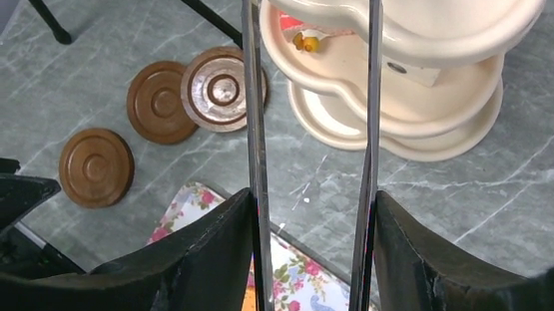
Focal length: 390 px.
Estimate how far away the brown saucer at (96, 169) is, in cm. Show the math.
Real span ≈ 10.7 cm
Opposite edges: (96, 129), (96, 207)
Span in pixels = 207 - 129 = 78 px
Distance = focal length * real span / span in pixels = 390 * 10.7 / 78 = 53.5 cm
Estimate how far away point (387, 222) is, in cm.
11.2
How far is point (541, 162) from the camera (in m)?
0.443
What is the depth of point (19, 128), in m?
0.564
